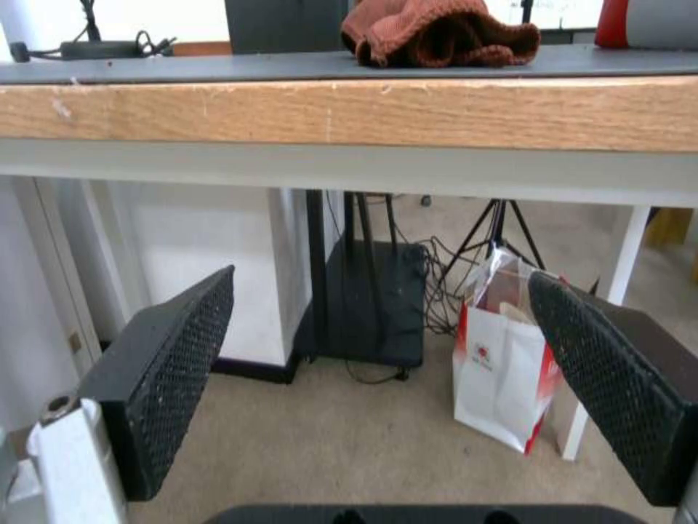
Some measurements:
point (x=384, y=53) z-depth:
19cm
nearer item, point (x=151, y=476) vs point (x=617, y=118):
point (x=151, y=476)
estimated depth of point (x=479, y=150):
17cm
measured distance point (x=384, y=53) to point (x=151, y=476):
18cm
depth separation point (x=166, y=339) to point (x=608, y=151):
7cm
